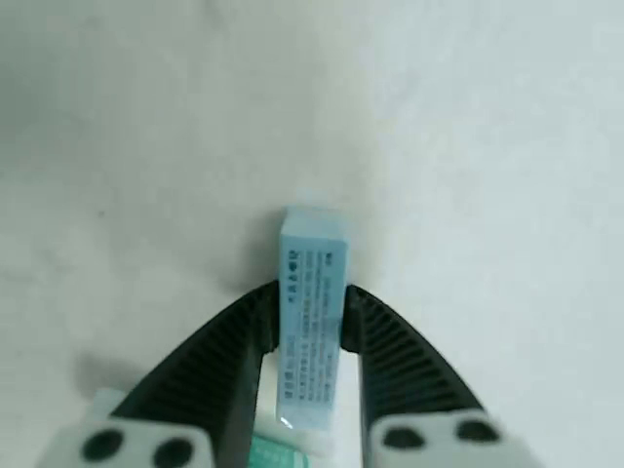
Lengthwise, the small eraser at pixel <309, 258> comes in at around 7.5 centimetres.
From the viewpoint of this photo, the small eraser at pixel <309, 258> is 12.0 centimetres away.
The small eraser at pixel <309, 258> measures 1.8 centimetres across.
